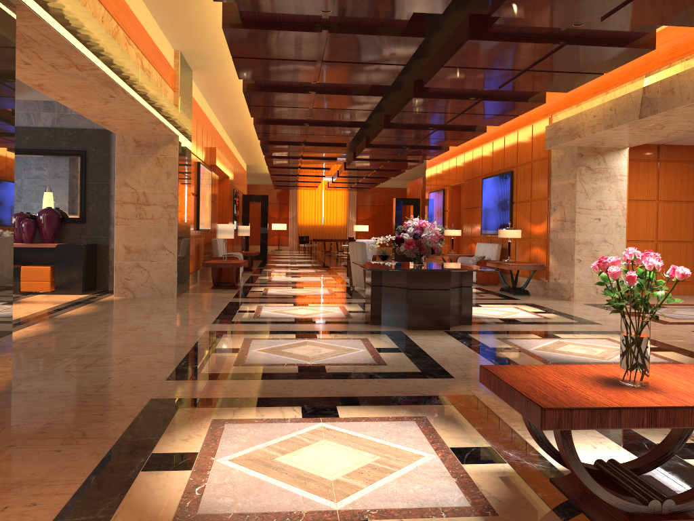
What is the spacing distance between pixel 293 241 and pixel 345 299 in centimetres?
2436

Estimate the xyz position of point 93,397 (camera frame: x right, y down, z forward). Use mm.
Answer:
(-1754, 1113, 4162)

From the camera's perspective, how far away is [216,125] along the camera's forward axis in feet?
53.3

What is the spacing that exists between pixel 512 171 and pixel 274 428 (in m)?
11.0

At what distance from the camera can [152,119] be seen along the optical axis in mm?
8674

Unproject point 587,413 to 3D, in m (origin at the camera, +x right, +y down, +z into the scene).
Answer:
(0.90, 0.66, 2.25)

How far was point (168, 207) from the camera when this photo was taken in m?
10.2

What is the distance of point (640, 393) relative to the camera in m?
2.47

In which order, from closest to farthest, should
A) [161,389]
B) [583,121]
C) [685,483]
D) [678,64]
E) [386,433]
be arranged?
[685,483] < [386,433] < [161,389] < [678,64] < [583,121]

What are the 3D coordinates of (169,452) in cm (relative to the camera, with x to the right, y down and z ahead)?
(-94, 114, 317)

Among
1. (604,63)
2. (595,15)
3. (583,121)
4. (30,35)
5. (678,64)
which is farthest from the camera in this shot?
(583,121)

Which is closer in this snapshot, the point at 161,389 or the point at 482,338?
the point at 161,389

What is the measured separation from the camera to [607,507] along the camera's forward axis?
8.38 ft

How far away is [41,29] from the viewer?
476cm

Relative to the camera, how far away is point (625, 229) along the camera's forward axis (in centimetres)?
1066

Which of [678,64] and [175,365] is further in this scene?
[678,64]

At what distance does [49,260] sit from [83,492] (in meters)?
9.39

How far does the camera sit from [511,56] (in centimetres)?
713

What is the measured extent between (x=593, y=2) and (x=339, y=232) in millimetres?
29533

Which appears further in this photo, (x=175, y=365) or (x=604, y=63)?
(x=604, y=63)

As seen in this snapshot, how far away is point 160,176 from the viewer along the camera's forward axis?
1017cm

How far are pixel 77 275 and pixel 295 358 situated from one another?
20.8 feet

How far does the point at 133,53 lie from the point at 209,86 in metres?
5.25
